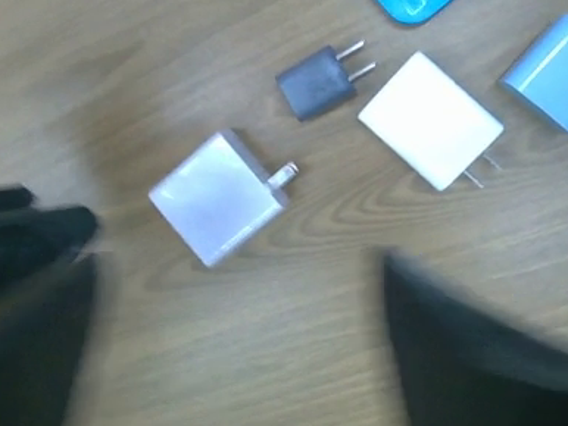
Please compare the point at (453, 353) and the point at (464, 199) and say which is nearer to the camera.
The point at (453, 353).
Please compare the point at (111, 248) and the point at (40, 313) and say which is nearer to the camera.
The point at (40, 313).
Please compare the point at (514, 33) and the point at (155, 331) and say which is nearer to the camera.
The point at (514, 33).
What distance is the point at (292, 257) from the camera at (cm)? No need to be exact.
Approximately 34 cm.
